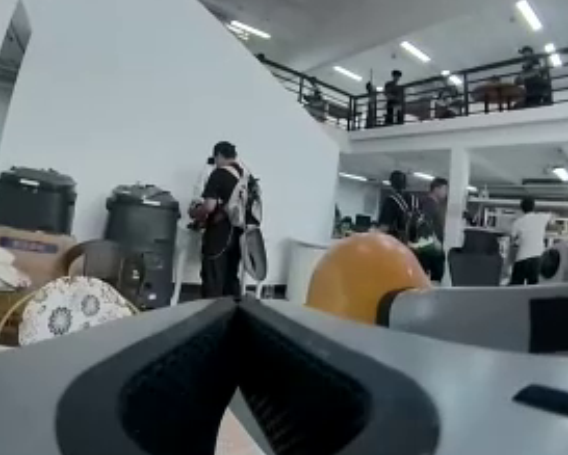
From the camera's point of view, is pixel (x=21, y=188) or pixel (x=50, y=161) farther away? Answer in a sentence.
Answer:
In this photo, of pixel (x=50, y=161) and pixel (x=21, y=188), the more distant one is pixel (x=50, y=161).
Pixel (x=259, y=150) — depth? Answer in a sentence.
Answer:
The distance from the camera to pixel (x=259, y=150) is 3.39 meters.
What's the range from the camera to pixel (x=250, y=38)? Answer in a sentence.
Answer:
Pixel (x=250, y=38) sits 7.58 meters from the camera.
Find the depth of pixel (x=325, y=158). Answer in a sentence.
Answer:
Pixel (x=325, y=158) lies at roughly 4.02 meters from the camera.
How far from pixel (x=40, y=142) is pixel (x=325, y=158)? Answer in a sentence.
Answer:
The direct distance between pixel (x=325, y=158) and pixel (x=40, y=142) works out to 3.24 meters.
